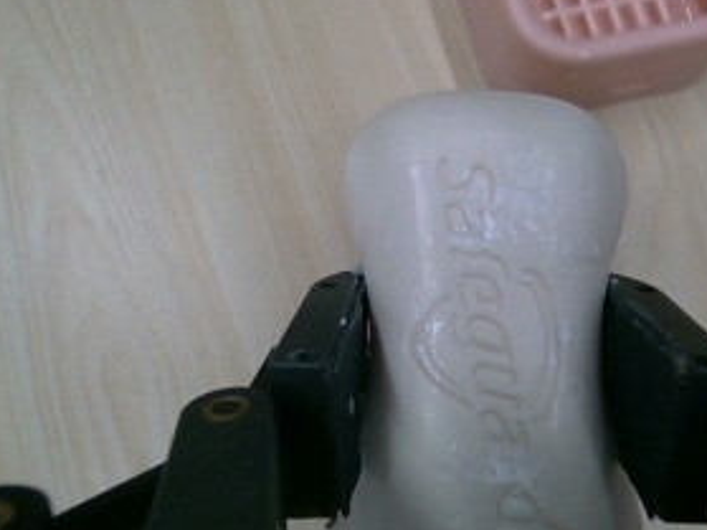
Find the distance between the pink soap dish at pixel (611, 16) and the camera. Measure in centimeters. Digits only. 17.0
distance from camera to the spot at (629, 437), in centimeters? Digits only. 7.1
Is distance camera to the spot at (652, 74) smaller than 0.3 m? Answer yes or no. Yes
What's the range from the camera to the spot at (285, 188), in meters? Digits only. 0.179
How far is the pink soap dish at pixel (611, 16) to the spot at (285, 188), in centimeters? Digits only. 12.0
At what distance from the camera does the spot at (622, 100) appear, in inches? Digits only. 7.1
